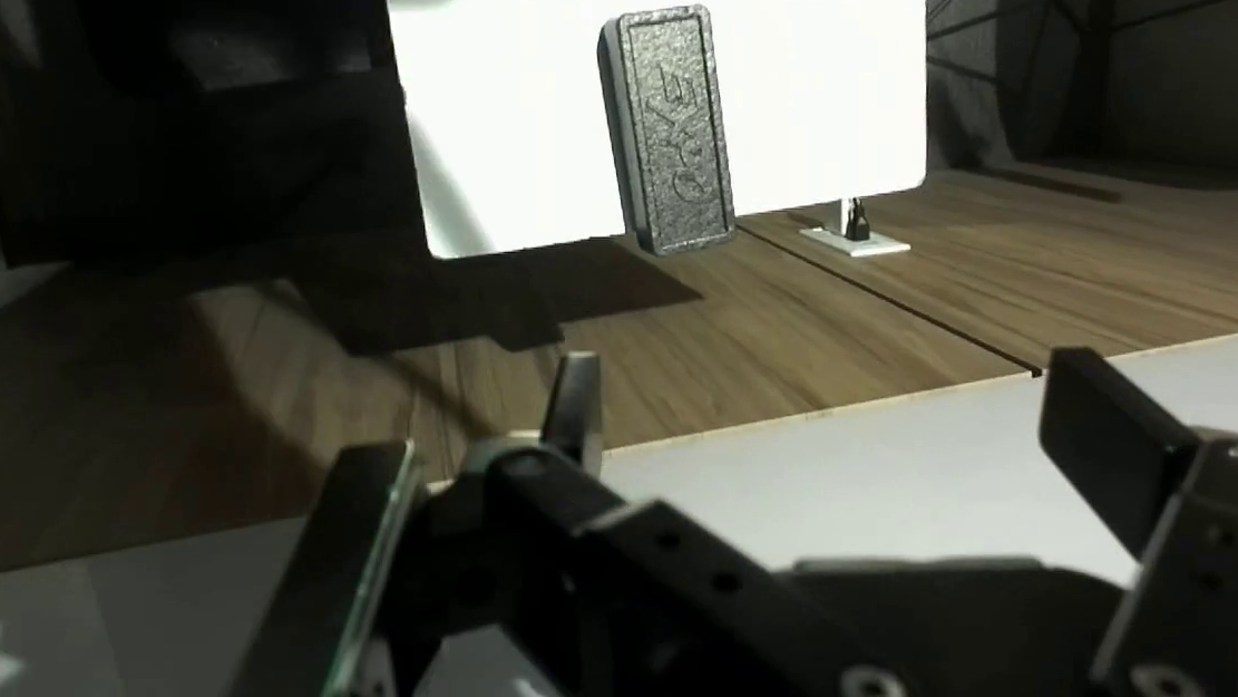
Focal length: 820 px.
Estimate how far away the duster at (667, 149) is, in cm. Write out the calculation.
Physical size ≈ 12.2 cm
Edges: (650, 11), (681, 251)
Apparent size = sqrt((681 - 650)^2 + (251 - 11)^2) = 242 px
Depth = focal length * physical size / apparent size = 820 * 12.2 / 242 = 41.3 cm
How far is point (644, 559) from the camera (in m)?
0.087
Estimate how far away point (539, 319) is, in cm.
79.9
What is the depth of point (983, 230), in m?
1.048
